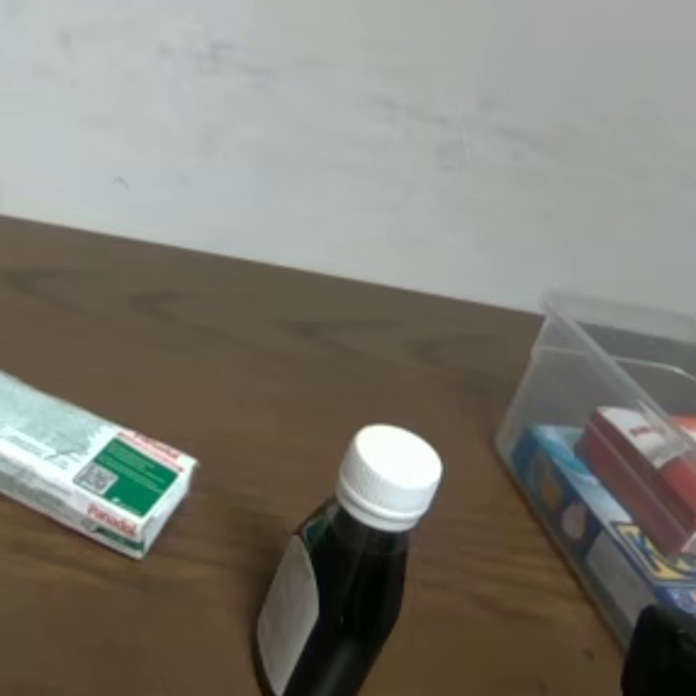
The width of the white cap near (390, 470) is 2.9 centimetres.
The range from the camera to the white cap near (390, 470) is 24.3 centimetres.
